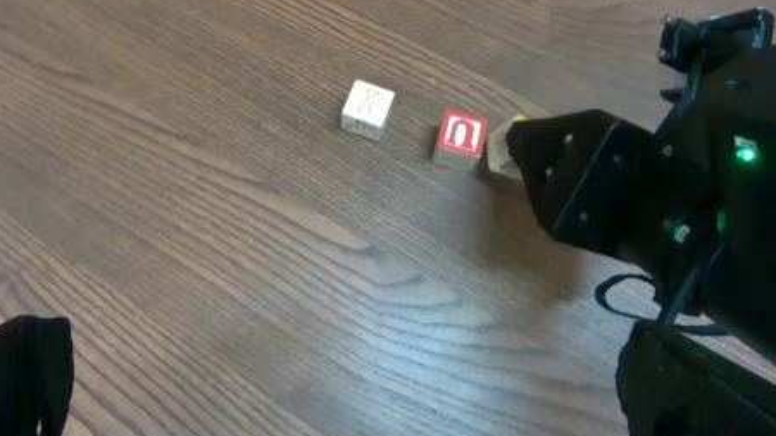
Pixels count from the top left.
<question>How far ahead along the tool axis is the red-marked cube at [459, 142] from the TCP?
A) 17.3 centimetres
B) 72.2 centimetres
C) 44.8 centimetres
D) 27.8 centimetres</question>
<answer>D</answer>
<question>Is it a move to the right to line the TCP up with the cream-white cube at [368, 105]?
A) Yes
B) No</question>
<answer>A</answer>
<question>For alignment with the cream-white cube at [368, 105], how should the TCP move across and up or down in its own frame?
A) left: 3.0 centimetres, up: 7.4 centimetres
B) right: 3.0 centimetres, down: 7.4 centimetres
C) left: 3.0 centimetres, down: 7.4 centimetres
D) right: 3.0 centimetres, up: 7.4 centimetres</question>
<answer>B</answer>
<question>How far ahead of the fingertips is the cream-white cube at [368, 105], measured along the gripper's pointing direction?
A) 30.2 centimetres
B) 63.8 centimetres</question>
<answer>A</answer>
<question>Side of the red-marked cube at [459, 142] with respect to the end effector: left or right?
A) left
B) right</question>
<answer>B</answer>
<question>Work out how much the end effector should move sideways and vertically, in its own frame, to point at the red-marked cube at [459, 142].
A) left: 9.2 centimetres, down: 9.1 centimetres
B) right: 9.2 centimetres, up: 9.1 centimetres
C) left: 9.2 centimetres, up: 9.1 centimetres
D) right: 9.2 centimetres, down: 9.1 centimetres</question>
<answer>D</answer>
